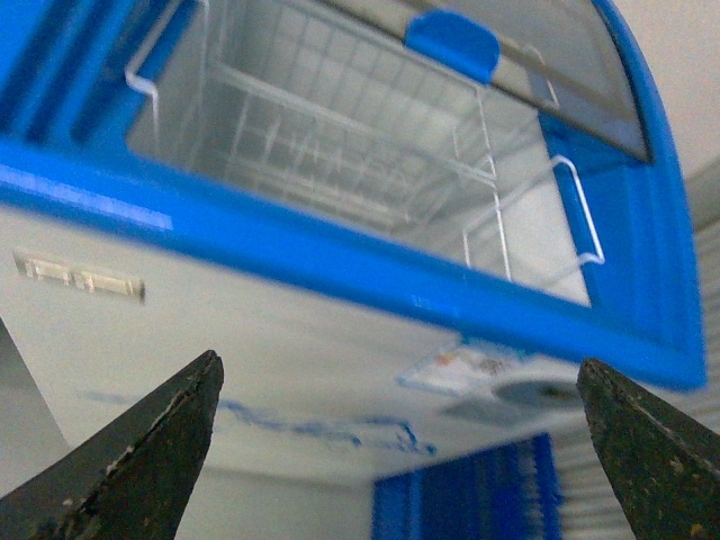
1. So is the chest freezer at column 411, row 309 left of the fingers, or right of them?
Right, judging by the image.
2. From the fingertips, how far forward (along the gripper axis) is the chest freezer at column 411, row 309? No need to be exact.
Estimated 112 millimeters.
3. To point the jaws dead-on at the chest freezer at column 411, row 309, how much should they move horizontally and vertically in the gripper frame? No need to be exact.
It's 18 millimeters right and 60 millimeters down.
